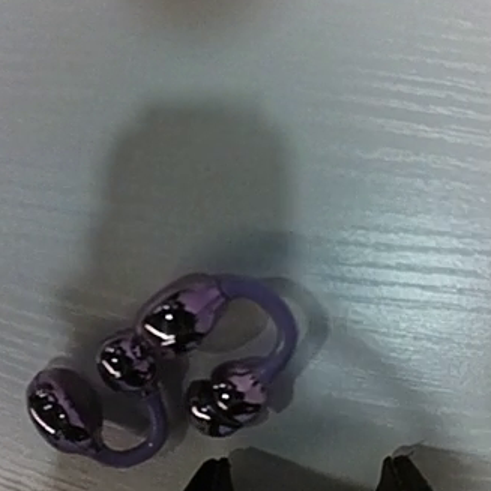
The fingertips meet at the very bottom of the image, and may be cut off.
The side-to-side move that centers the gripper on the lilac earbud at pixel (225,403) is 15 mm to the left.
